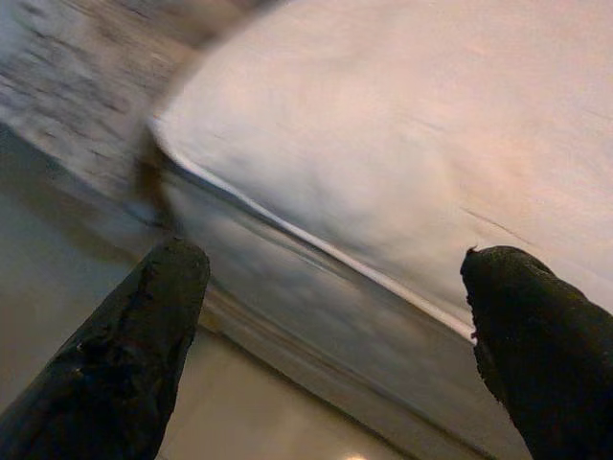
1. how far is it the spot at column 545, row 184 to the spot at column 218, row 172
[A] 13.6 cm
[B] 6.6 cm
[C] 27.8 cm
[C]
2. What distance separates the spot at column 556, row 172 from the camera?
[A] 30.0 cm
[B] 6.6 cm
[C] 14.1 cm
[A]
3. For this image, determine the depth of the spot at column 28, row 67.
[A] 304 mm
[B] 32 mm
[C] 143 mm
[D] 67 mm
[A]
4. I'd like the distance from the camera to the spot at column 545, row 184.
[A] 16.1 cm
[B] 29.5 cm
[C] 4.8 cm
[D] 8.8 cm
[B]
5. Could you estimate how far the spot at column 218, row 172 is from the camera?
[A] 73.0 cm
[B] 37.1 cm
[B]
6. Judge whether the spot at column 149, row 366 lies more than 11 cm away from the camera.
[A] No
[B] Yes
[A]
